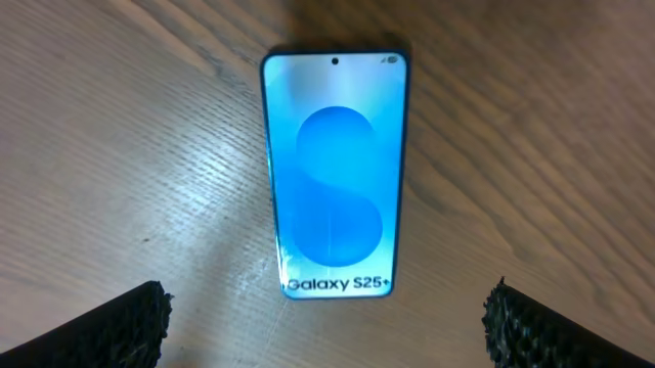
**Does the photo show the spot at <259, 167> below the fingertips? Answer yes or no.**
no

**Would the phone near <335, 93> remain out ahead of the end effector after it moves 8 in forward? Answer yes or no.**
no

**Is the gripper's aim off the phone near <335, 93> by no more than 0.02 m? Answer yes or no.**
no

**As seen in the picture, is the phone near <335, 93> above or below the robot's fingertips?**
above

